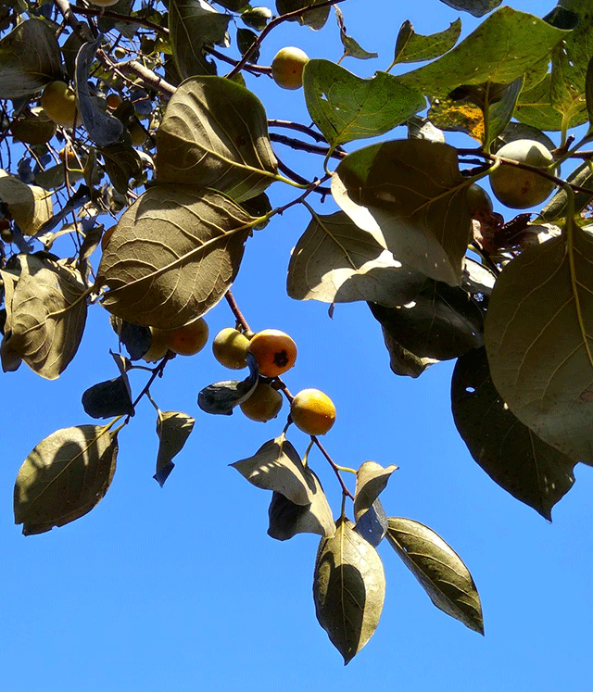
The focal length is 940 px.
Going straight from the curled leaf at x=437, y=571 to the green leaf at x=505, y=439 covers 8 inches.
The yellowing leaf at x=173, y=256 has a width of 3 inches.
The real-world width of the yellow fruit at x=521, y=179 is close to 2 inches.
